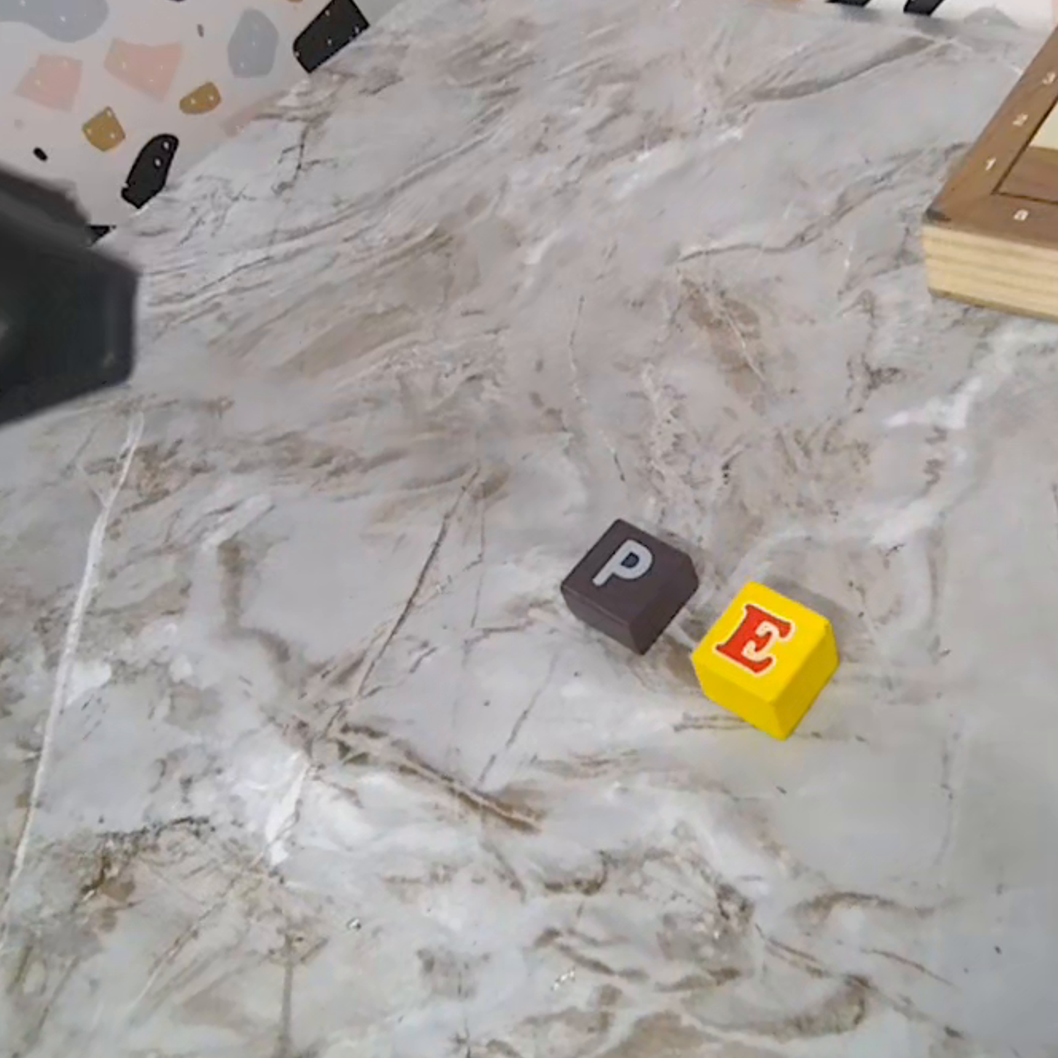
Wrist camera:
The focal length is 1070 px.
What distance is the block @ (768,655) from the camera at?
Close to 0.286 metres.
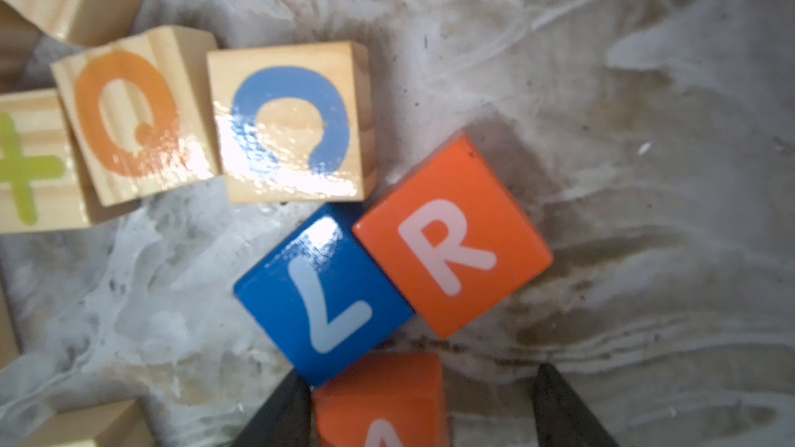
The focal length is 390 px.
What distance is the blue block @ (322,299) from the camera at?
Close to 0.082 metres.
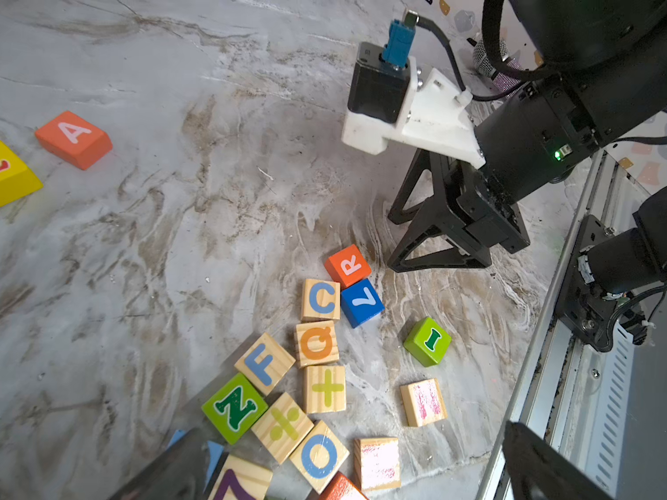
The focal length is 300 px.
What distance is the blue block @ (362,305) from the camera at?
Close to 0.246 metres.
